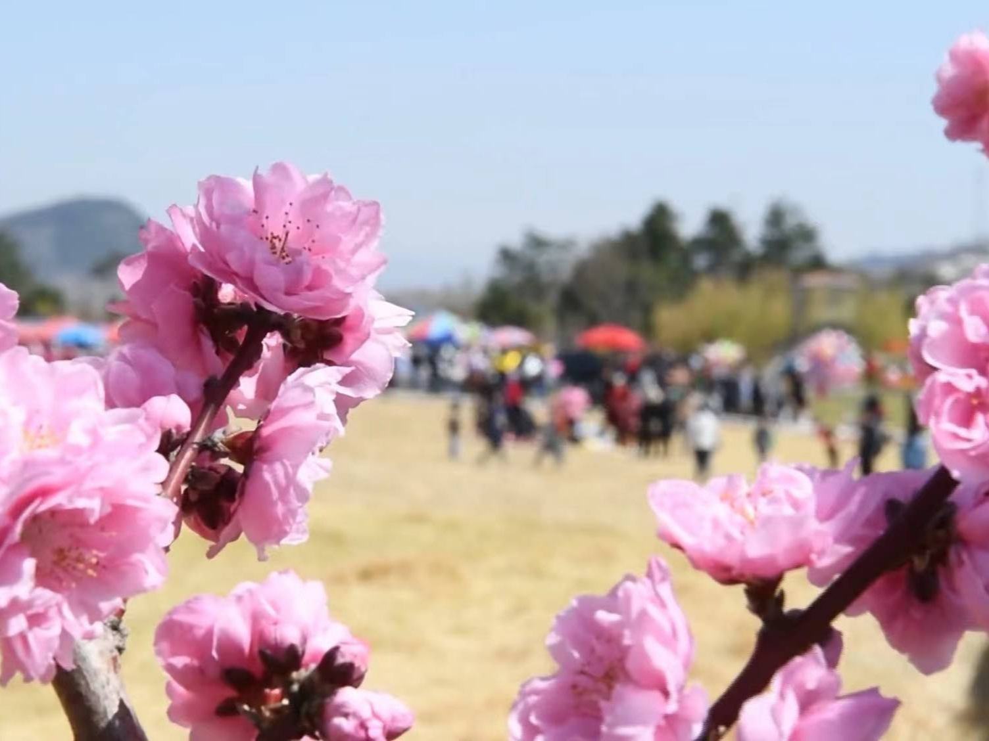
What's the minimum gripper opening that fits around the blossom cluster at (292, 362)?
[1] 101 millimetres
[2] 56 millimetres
[2]
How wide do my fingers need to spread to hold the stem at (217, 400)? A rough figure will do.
5 millimetres
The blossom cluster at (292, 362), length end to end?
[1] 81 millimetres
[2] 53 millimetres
[1]
